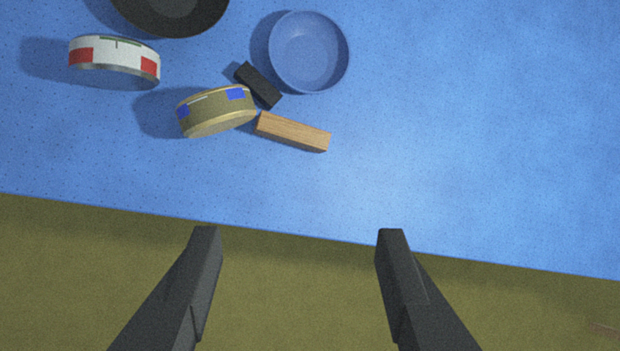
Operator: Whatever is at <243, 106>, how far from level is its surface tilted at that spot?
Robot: 37°
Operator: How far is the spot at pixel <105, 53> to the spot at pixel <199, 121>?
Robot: 0.104m
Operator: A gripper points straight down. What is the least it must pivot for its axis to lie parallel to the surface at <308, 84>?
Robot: 60°
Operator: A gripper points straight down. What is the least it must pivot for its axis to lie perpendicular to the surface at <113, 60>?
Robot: 7°
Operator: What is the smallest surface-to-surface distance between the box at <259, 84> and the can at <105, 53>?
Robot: 0.082m
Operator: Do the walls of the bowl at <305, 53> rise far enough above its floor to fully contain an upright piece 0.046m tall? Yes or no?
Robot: No
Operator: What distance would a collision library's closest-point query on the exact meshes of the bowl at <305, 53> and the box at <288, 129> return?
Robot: 0.038m
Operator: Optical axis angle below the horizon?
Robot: 74°
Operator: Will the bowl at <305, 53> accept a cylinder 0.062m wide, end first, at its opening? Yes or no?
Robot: Yes
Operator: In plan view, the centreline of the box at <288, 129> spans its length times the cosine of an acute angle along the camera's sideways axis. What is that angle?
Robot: 15°
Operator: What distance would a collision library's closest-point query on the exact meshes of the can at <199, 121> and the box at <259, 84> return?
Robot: 0.014m
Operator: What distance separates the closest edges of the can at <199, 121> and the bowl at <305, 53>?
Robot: 0.046m
